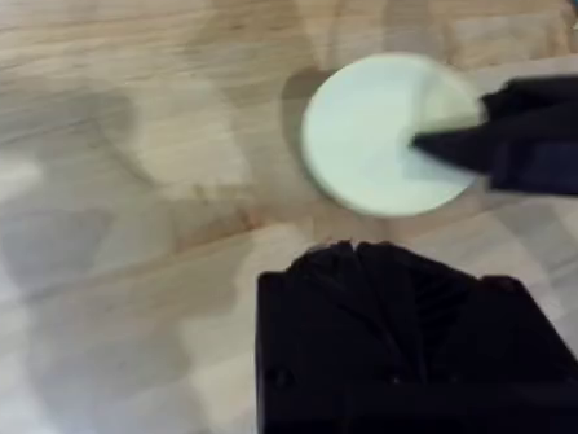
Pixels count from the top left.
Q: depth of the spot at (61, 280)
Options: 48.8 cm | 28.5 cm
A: 28.5 cm
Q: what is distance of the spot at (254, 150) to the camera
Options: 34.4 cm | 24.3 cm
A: 34.4 cm
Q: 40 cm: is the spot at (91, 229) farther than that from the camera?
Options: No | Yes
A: No
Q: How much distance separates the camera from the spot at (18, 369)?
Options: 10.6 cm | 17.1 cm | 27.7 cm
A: 27.7 cm
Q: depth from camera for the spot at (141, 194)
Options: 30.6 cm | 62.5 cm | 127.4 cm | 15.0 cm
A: 30.6 cm
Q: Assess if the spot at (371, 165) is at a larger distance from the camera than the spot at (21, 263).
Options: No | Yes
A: Yes
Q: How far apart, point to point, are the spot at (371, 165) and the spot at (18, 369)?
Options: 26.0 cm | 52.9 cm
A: 26.0 cm
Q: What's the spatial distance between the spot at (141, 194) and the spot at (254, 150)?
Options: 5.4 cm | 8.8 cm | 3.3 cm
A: 8.8 cm
